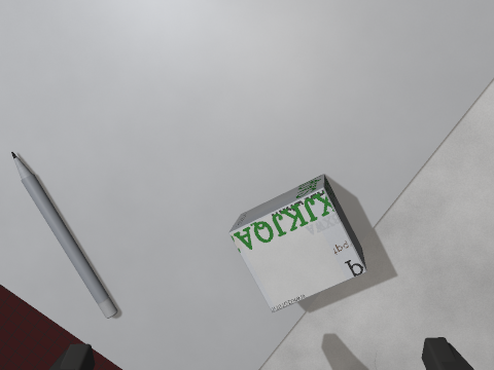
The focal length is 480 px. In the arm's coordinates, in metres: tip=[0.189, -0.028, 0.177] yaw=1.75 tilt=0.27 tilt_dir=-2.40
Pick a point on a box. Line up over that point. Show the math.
Box: pixel (298, 244)
Where the gripper would land: (287, 238)
Gap right in the image ≈ 0.007 m
Gap up in the image ≈ -0.003 m
Image right, in the arm's axes = (cos(yaw), sin(yaw)) = (cos(1.75), sin(1.75)) = (-0.178, 0.984)
Image up, in the arm's axes = (-sin(yaw), cos(yaw)) = (-0.984, -0.178)
Move = gap right × image right + gap up × image up = 0.007 × (-0.178, 0.984) + (-0.003) × (-0.984, -0.178) = (0.002, 0.007) m
New position = tip + move = (0.189, -0.028) + (0.002, 0.007) = (0.191, -0.021) m
Distance to move = √(0.002² + 0.007²) = 0.007 m
Lined up before the move (within 0.02 m)? 0.007 < 0.02, so yes
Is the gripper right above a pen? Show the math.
Pen: pixel (65, 239)
Where the gripper would land: (287, 238)
Gap right in the image ≈ -0.155 m
Gap up in the image ≈ -0.018 m
Image right, in the arm's axes = (cos(yaw), sin(yaw)) = (cos(1.75), sin(1.75)) = (-0.178, 0.984)
Image up, in the arm's axes = (-sin(yaw), cos(yaw)) = (-0.984, -0.178)
Move = gap right × image right + gap up × image up = -0.155 × (-0.178, 0.984) + (-0.018) × (-0.984, -0.178) = (0.045, -0.149) m
New position = tip + move = (0.189, -0.028) + (0.045, -0.149) = (0.234, -0.177) m
Distance to move = √(0.045² + (-0.149)²) = 0.156 m
Lined up (within 0.02 m)? 0.156 ≥ 0.02, so no
